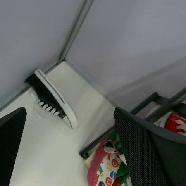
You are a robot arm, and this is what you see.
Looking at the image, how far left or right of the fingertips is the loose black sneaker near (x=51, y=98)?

left 6.7 cm

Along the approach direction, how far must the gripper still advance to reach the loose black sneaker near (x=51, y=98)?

23.6 cm

